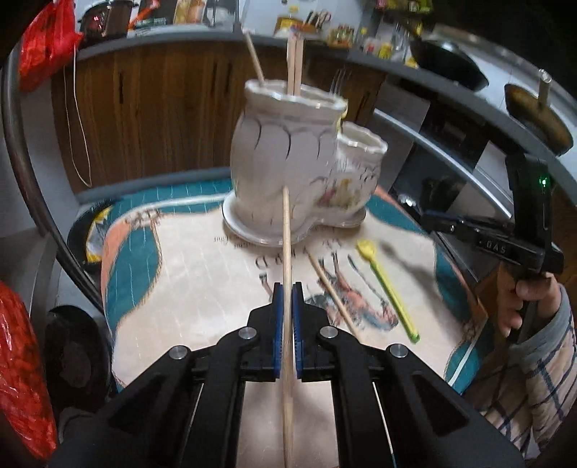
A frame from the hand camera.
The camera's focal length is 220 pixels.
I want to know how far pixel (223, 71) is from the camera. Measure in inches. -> 28.4 inches
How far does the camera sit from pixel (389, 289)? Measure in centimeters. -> 22.0 centimeters
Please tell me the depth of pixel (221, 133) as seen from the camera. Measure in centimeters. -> 95.0 centimeters
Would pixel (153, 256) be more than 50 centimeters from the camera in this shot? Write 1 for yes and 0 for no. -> 0
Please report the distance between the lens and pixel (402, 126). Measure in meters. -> 0.496 meters
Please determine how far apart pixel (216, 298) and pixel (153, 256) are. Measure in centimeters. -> 7.8 centimeters
